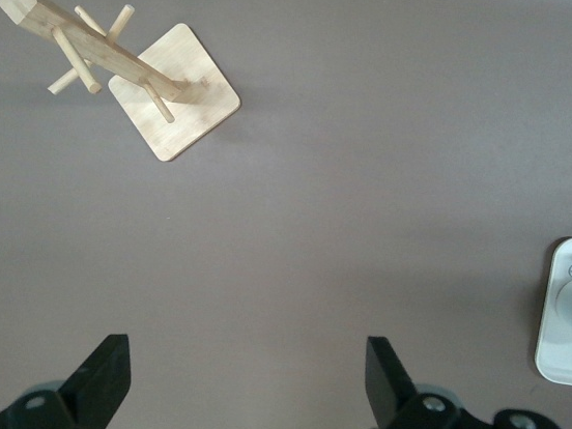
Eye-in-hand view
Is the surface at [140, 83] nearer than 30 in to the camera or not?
Yes.
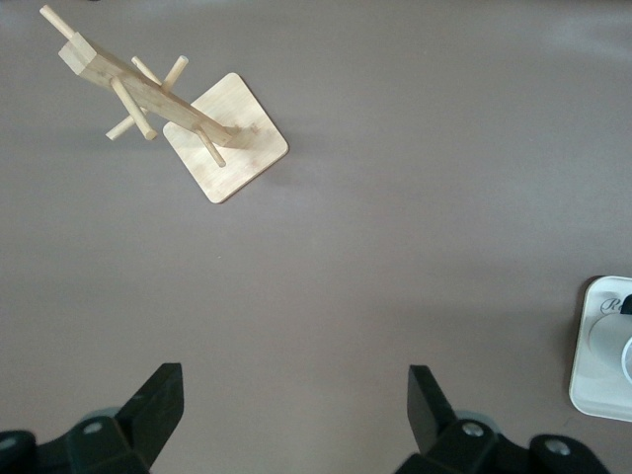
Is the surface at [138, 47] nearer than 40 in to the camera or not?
Yes.
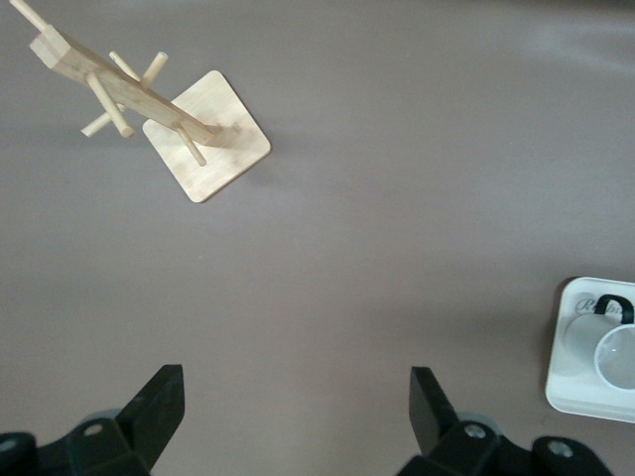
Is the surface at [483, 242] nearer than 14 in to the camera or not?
No.
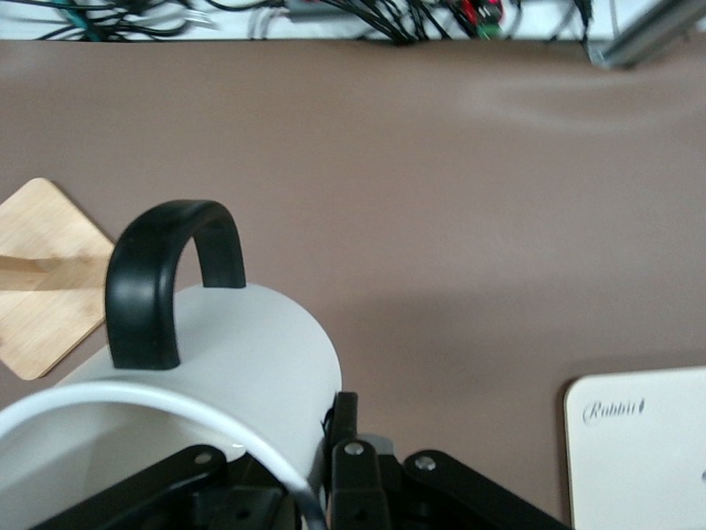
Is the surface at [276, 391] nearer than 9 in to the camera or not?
Yes.
